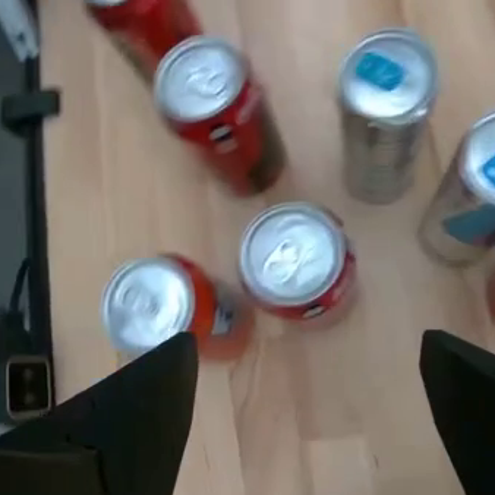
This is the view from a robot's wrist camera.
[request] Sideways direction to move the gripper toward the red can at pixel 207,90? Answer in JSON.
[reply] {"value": "left"}
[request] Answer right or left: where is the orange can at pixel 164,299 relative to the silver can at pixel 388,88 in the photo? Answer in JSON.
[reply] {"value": "left"}
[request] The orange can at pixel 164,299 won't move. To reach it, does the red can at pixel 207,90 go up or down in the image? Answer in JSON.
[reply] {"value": "down"}
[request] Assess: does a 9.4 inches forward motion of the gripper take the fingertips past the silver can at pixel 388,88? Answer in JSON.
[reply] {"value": true}
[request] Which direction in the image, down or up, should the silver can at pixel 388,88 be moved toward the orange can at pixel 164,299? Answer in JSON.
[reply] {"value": "down"}
